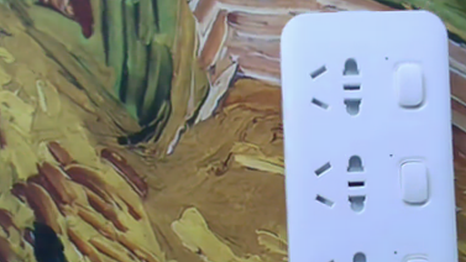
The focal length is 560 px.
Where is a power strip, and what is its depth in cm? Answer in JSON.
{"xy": [364, 63], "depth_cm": 24.1}
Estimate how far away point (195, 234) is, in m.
0.261
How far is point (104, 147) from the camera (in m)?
0.260
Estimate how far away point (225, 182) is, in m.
0.263
